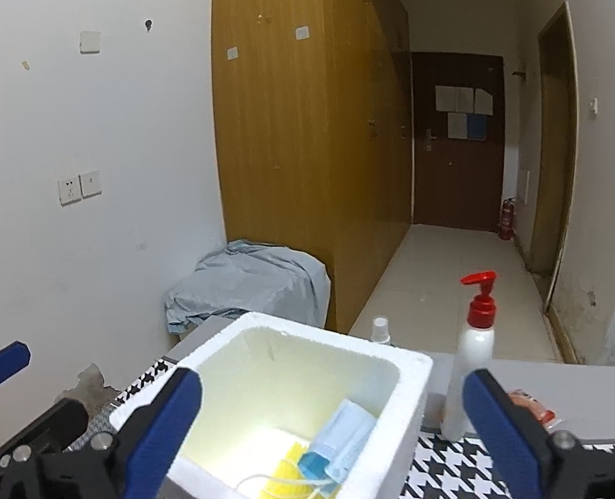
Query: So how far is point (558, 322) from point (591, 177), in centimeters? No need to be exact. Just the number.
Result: 86
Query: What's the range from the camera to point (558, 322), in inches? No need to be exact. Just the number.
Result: 58
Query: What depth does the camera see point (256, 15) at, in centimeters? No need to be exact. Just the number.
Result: 122
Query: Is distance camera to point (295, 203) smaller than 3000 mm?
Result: Yes
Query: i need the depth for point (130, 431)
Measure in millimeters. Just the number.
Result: 71
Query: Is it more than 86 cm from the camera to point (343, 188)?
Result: Yes
